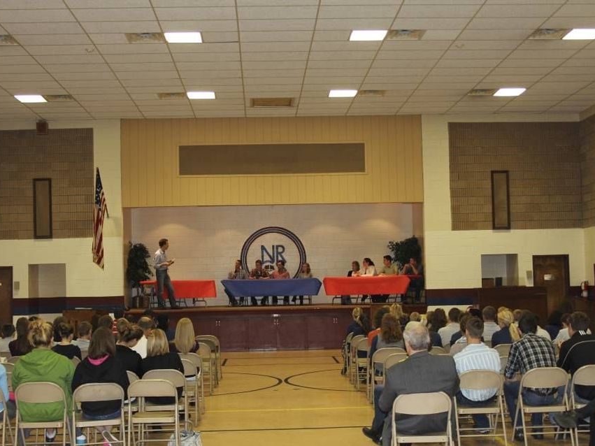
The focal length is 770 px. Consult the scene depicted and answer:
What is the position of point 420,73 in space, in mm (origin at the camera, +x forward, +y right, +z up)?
(13593, 2186, 2663)

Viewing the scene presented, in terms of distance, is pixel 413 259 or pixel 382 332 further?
pixel 413 259

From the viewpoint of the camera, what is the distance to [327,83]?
1422cm

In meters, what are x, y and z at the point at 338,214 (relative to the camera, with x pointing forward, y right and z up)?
(19.46, 1.05, 0.22)

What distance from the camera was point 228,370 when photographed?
13346mm

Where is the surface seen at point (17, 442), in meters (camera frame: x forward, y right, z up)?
(6.93, -2.52, -1.98)

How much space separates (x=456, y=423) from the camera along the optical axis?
637cm

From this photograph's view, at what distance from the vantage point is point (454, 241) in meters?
17.0

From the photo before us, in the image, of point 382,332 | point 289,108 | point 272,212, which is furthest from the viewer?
point 272,212

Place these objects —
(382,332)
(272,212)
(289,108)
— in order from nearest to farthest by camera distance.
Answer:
(382,332) → (289,108) → (272,212)

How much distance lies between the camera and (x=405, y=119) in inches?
675

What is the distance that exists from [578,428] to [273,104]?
9962 mm

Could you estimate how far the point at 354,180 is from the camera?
1710 cm

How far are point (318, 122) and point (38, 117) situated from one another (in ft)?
19.9

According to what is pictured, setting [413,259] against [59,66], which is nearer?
[59,66]

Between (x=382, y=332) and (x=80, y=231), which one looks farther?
(x=80, y=231)

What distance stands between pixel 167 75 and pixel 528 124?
8.40 meters

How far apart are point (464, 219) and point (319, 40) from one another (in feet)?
22.7

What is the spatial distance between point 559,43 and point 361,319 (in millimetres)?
5305

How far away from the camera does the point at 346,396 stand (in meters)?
10.2

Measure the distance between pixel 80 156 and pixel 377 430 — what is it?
1231cm

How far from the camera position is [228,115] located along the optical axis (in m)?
16.7

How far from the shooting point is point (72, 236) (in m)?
16.9
